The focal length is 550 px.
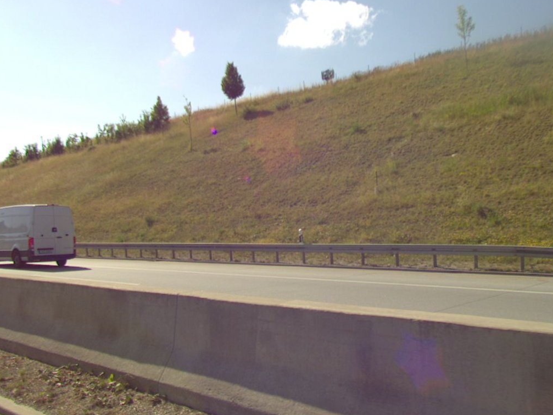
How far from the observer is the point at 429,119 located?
34.2 m

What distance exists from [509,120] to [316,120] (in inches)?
785

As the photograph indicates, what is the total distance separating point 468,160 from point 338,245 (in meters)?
8.05

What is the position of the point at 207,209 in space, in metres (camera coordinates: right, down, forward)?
(-4.23, 0.12, 33.54)

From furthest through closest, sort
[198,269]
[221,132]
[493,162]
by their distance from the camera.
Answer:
[221,132] > [493,162] > [198,269]

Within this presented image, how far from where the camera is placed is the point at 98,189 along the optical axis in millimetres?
50770

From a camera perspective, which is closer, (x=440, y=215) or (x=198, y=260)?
(x=440, y=215)

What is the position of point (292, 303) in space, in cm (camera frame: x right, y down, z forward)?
(29, 169, 991)

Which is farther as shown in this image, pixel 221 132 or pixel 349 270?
pixel 221 132

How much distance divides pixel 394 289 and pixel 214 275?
685cm

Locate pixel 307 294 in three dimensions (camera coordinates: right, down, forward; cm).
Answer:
(63, 175, 1123)

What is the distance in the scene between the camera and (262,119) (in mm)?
56306

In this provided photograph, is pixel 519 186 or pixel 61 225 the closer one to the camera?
pixel 61 225

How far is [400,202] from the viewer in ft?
78.6

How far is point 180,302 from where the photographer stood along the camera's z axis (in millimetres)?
10386

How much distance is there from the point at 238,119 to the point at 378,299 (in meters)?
52.9

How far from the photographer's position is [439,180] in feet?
81.7

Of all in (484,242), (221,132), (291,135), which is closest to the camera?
(484,242)

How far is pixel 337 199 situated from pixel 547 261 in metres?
12.2

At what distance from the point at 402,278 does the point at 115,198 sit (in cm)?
3581

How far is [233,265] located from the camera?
22564 mm

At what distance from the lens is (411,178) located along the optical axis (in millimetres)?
26552

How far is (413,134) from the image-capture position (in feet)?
108
